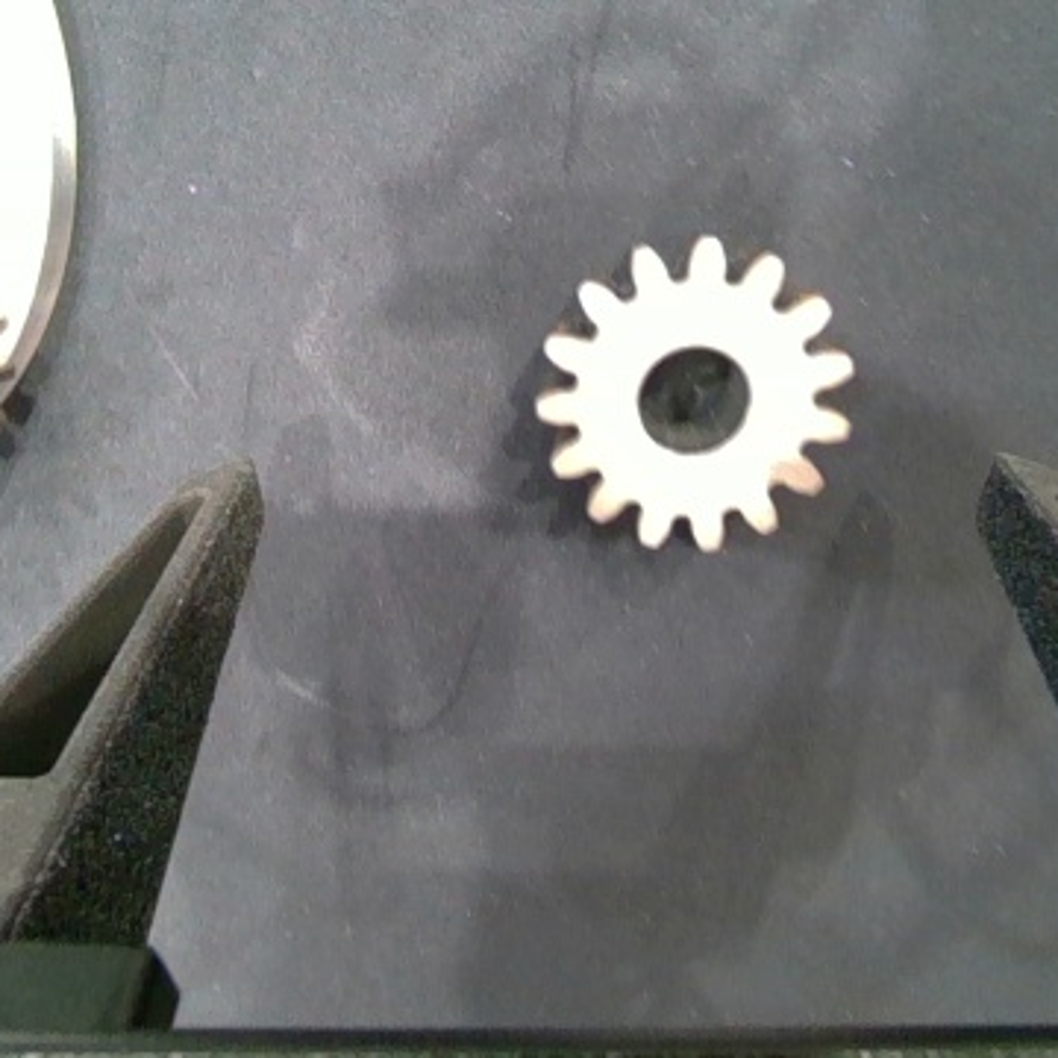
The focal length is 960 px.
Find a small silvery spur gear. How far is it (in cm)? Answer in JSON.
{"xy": [692, 415], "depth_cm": 15.0}
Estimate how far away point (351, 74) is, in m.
0.139
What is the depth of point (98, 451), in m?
0.161
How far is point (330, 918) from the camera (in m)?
0.189
